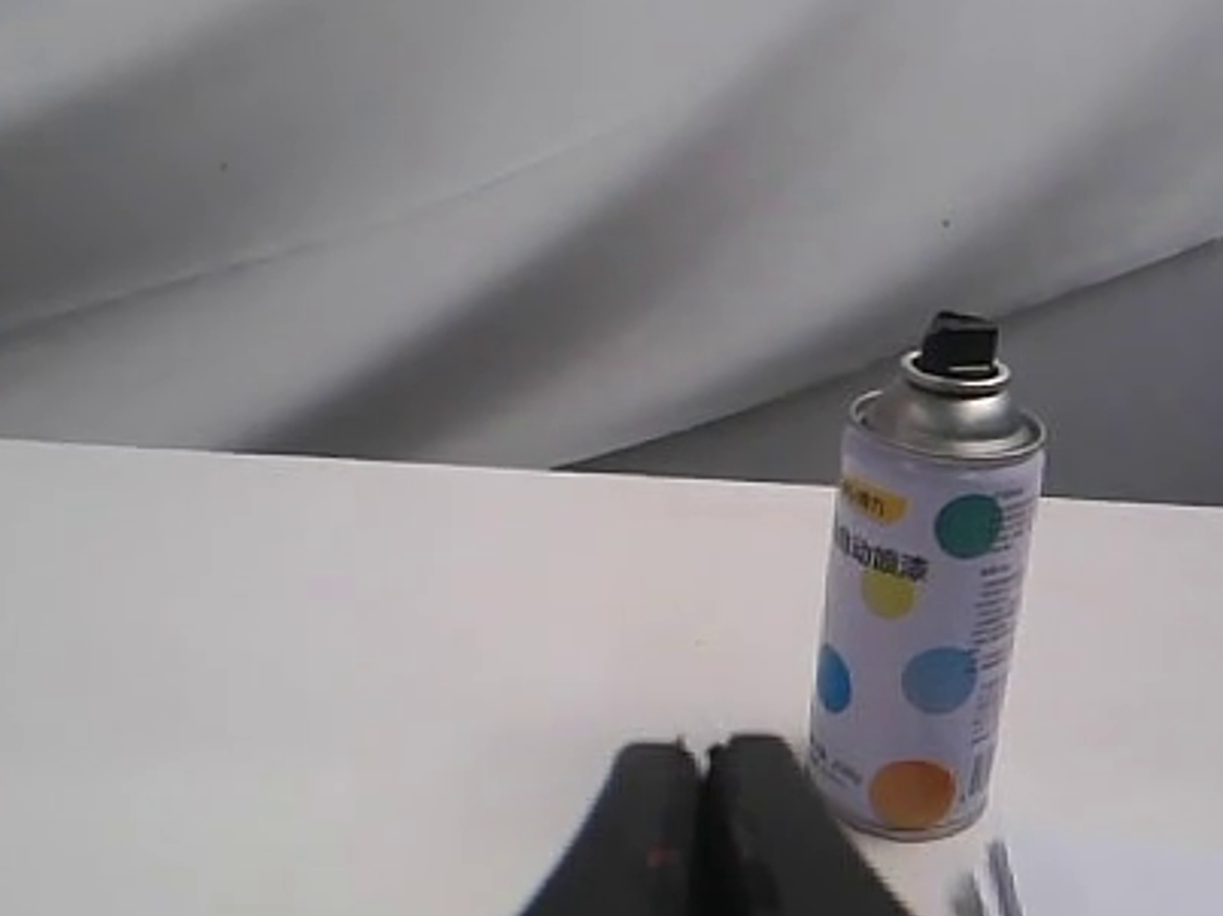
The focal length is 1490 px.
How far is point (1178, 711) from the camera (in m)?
0.55
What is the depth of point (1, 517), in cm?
64.7
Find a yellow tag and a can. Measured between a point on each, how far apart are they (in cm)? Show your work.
Yellow tag: pixel (887, 508), depth ≈ 42.8 cm
Can: pixel (942, 483), depth ≈ 42.0 cm
Difference across the image ≈ 1.6 cm
Depth difference = 42.8 − 42.0 = 0.8 cm
Straight-line distance = √(difference across the image² + depth difference²) = √(1.6² + 0.8²) = 1.8 cm
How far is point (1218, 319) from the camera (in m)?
1.00
